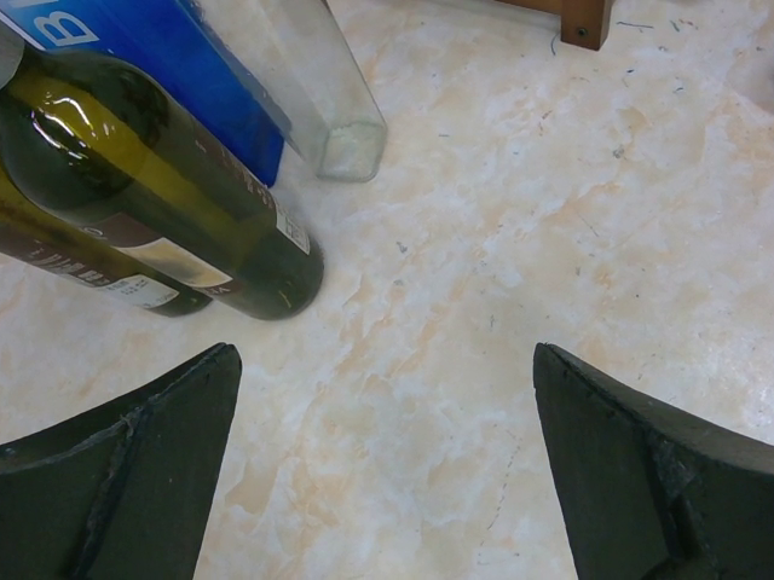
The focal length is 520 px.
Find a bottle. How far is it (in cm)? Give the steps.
Pixel: (110, 156)
Endpoints: (54, 214), (132, 66)
Size in pixels = √((132 - 54)² + (214 - 66)²) = 167 px
Actual size ≈ 6.8 cm
Distance = focal length × actual size / size in pixels = 520 × 6.8 / 167 = 21.2 cm
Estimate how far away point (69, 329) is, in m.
0.429
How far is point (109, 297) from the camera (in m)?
0.427
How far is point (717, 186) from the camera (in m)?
0.314
